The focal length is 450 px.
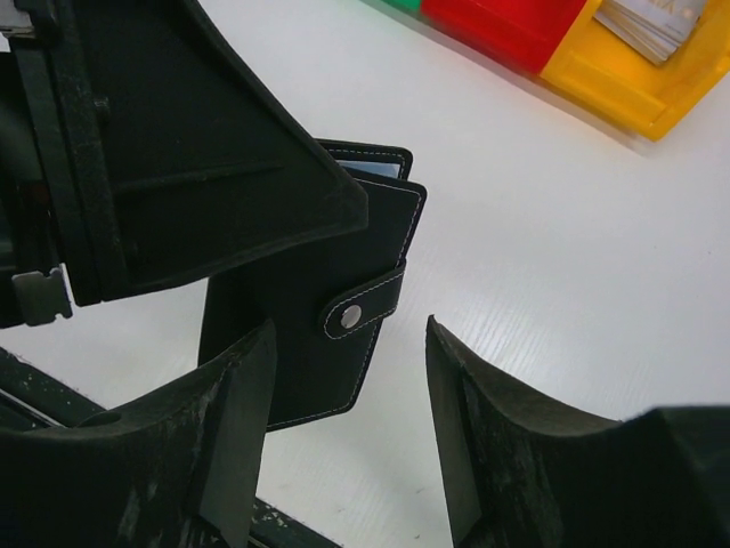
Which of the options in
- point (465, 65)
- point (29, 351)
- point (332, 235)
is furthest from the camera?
point (465, 65)

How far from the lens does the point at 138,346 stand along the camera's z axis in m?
0.370

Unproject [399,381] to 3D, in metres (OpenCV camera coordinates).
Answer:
(0.027, 0.088, 0.376)

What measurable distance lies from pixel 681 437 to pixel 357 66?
432 mm

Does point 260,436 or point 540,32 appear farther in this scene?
point 540,32

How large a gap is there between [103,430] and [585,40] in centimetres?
49.2

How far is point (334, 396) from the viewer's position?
181 mm

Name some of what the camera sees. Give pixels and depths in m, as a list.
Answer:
- grey cards (656, 24): 0.400 m
- card holder (308, 371): 0.168 m
- snap strap (362, 308): 0.166 m

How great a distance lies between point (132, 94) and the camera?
0.309 feet

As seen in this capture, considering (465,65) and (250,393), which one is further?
(465,65)

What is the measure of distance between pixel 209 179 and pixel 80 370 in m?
0.337

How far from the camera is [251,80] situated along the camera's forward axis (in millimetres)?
109

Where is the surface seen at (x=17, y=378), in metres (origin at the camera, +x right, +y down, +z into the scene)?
(-0.288, 0.084, 0.363)

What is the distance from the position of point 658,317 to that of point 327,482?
0.320 meters

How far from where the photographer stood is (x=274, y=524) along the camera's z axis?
0.358 meters

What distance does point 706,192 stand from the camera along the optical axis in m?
0.412

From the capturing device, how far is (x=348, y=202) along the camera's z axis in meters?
0.140

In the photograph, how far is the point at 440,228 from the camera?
395 millimetres
